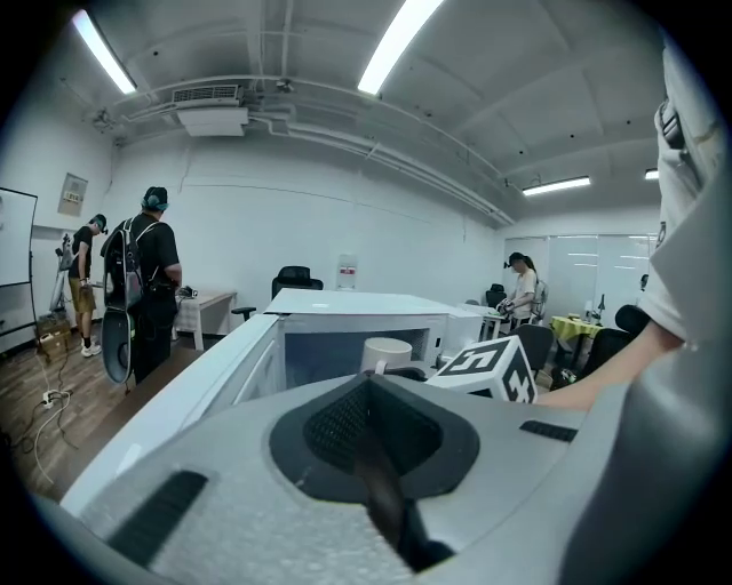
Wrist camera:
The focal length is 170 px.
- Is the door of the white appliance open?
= Yes, it is open.
- If I'm looking through this camera, how far away is point 350,240? Measure in metres. Leave out the unit.
= 2.4
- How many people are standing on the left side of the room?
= There are two people standing on the left side.
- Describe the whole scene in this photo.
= A wide fisheye view shows a bright room with white walls, exposed ceiling pipes and long ceiling lights. In front of the gripper is a white microwave-like appliance with its door open, next to a cup and a white block with black markings. People are standing around the room among tables and office chairs.
